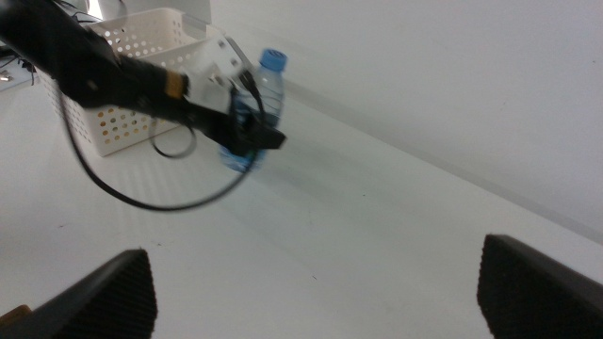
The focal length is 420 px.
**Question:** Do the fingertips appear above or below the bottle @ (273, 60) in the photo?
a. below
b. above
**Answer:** a

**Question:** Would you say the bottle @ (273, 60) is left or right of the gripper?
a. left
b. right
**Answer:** a

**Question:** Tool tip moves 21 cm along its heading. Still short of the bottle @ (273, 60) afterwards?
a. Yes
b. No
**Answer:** a

